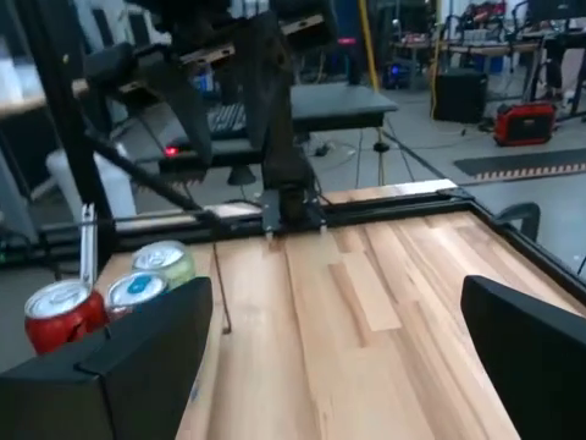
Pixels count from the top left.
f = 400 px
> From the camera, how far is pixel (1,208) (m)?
2.368 m.
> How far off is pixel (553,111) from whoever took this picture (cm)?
354.3 cm.
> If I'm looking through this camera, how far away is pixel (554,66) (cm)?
387.7 cm.
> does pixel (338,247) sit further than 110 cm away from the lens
Nope.
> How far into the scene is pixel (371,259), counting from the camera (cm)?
67.4 cm.
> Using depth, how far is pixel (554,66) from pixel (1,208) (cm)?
483.5 cm.
